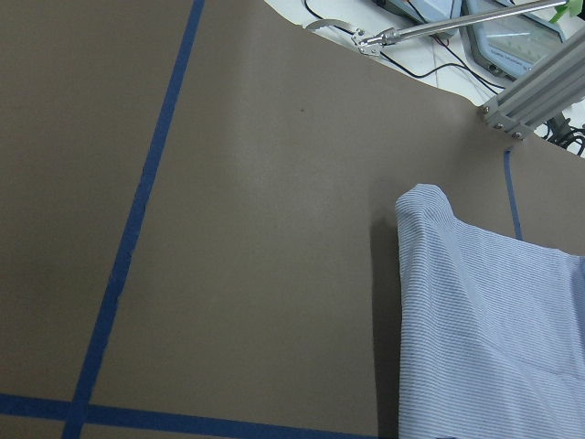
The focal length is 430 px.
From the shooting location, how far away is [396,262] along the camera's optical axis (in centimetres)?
38.7

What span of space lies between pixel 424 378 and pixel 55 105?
0.34 metres

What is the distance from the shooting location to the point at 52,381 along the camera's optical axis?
0.795 ft

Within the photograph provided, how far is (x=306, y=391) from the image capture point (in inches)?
11.90

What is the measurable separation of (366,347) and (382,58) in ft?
1.71

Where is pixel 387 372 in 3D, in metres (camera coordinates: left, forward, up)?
(-0.074, 0.336, -0.119)

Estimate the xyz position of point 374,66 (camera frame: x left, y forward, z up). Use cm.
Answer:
(-9.5, 49.5, 18.1)

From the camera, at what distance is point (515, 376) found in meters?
0.36

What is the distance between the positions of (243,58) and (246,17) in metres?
0.06

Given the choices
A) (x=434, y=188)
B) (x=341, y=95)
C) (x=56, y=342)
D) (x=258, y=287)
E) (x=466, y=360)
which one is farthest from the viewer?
(x=341, y=95)

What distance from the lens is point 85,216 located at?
11.36 inches

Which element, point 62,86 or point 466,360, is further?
point 466,360

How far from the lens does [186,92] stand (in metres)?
0.37

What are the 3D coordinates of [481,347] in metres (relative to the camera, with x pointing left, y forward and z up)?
(-0.157, 0.355, -0.105)

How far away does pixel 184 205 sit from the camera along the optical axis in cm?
32.2

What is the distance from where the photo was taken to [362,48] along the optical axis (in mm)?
642

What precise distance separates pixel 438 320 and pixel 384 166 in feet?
0.53

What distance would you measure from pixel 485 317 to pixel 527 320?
0.218ft

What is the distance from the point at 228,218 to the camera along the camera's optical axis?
33.3 centimetres

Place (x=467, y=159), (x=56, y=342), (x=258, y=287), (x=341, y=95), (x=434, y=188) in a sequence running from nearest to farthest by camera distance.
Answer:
(x=56, y=342)
(x=258, y=287)
(x=434, y=188)
(x=341, y=95)
(x=467, y=159)

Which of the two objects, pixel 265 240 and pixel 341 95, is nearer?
pixel 265 240

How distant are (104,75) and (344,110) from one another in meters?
0.23

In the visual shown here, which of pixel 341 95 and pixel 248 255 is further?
pixel 341 95
